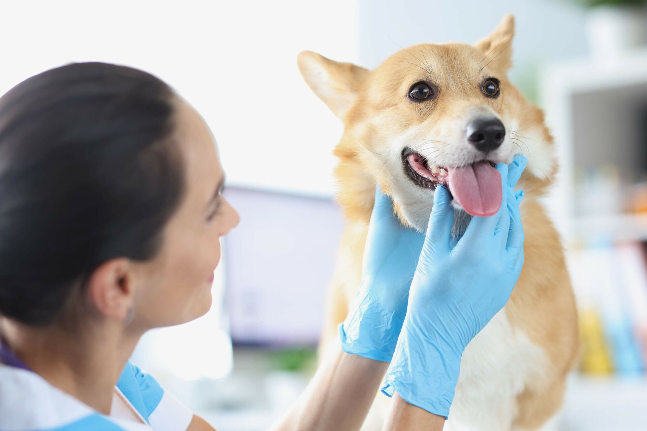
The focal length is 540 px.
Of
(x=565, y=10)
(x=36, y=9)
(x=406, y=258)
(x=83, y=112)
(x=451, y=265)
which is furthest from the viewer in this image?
(x=565, y=10)

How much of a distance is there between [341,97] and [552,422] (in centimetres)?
76

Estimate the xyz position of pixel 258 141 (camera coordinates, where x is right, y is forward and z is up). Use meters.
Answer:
(-0.32, 2.66, 0.37)

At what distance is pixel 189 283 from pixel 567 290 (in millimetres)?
685

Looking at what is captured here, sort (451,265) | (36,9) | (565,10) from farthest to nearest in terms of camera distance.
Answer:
(565,10) > (36,9) > (451,265)

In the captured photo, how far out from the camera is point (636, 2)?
2135 mm

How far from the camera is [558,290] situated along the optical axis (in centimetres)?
96

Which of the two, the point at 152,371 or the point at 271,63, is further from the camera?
the point at 271,63

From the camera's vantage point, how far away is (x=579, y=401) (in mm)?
2035

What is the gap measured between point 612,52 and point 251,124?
161cm

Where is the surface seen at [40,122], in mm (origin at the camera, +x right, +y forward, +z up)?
(-288, 545, 95)

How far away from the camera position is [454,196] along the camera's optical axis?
32.3 inches

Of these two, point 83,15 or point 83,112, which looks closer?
point 83,112

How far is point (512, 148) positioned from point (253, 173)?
73.2 inches

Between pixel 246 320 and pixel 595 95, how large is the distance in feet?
5.71

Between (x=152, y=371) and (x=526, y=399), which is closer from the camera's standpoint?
(x=526, y=399)

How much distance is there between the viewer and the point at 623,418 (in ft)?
6.55

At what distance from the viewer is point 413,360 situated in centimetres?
80

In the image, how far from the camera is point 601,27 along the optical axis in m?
2.15

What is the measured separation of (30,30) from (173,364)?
1451 millimetres

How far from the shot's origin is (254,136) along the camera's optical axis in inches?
104

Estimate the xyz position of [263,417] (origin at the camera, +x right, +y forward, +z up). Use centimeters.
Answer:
(-22, 196, -74)

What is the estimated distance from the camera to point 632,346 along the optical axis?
2090 millimetres
